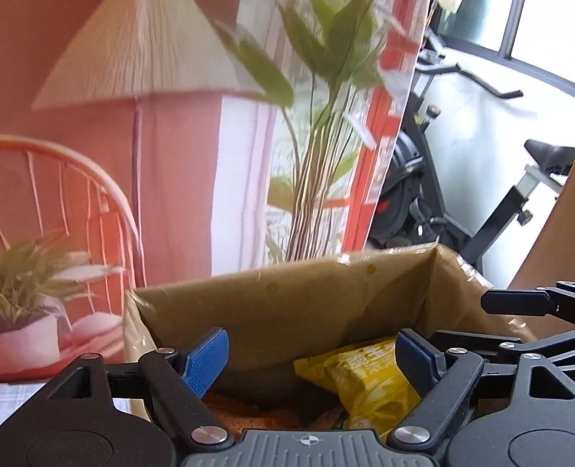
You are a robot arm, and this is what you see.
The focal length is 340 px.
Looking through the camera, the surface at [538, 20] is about 967 mm away.
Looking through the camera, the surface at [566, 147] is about 624 mm away.
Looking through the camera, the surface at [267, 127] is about 462 mm away.
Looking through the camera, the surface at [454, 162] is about 1398 mm away.
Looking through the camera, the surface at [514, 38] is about 1120 mm away.
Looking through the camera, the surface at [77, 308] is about 403 mm away.
